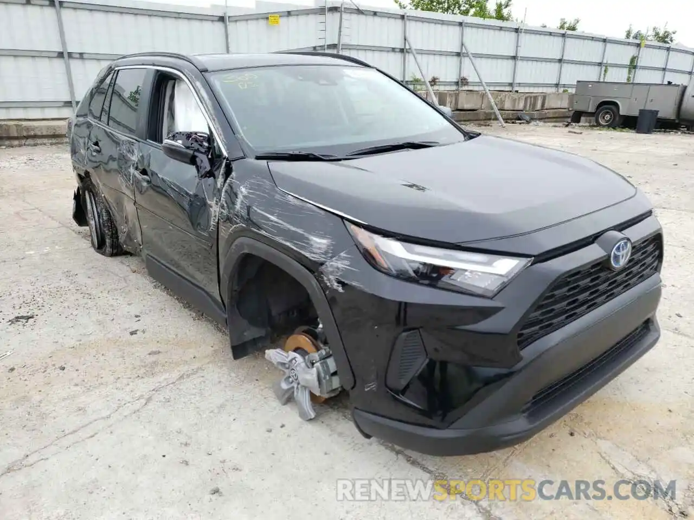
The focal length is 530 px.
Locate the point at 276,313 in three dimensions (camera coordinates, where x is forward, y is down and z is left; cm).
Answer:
(268, 28, 36)

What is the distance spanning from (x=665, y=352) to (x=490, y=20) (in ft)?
53.2

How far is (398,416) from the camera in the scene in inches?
73.3

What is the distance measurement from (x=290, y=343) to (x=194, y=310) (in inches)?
55.0

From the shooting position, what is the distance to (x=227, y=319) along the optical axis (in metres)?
2.62

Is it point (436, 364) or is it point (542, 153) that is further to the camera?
point (542, 153)

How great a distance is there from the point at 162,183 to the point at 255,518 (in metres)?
1.90

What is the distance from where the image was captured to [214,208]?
100 inches

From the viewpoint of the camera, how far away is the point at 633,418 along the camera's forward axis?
2.49 m

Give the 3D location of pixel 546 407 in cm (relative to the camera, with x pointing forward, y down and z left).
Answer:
(191, 53, -72)

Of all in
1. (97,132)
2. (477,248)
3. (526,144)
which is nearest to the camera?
(477,248)

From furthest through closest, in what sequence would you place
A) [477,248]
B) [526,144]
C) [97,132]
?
[97,132]
[526,144]
[477,248]

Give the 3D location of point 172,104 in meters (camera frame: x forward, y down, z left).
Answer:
(3.17, -0.94, 1.05)

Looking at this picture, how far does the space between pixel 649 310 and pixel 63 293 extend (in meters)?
3.80

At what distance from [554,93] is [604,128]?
11.1 feet

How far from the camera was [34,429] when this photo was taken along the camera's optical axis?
2.47 meters

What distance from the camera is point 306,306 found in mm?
2652

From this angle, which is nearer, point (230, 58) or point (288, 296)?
point (288, 296)

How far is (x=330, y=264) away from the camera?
1.92 m

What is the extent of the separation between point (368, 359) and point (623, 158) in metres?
9.45

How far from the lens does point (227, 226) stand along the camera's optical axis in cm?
244

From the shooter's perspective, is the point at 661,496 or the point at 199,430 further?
the point at 199,430

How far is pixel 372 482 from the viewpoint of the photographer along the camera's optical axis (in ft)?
7.01
